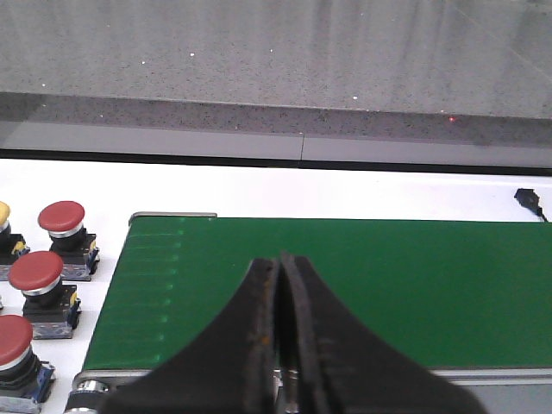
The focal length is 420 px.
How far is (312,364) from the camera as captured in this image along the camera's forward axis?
63mm

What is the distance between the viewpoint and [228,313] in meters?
0.081

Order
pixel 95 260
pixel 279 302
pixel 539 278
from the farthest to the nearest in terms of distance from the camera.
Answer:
1. pixel 95 260
2. pixel 539 278
3. pixel 279 302

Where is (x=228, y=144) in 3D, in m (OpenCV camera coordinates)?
(-0.064, -0.061, 0.573)

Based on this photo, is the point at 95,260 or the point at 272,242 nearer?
the point at 272,242

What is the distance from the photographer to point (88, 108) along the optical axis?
0.528 m

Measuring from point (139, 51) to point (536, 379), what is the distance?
2.020 feet

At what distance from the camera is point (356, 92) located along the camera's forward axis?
1.884 feet

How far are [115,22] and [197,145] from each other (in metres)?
0.324

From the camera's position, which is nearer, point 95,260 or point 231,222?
point 231,222

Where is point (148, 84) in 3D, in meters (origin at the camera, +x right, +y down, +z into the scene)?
(-0.165, -0.135, 0.550)

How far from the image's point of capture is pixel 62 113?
532 millimetres

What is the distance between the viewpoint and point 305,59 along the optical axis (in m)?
0.659

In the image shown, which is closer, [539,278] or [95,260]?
[539,278]

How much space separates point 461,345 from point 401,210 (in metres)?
0.245

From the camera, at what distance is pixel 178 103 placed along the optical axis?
52.5 centimetres

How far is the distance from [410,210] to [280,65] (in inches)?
11.20

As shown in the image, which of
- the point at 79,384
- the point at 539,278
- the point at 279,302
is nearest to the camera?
the point at 279,302

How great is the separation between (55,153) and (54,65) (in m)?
0.120

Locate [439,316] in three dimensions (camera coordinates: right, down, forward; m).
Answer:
(0.124, 0.097, 0.326)

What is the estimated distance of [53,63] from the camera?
0.582 meters

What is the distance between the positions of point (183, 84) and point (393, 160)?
30.6cm

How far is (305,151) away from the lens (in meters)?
0.586
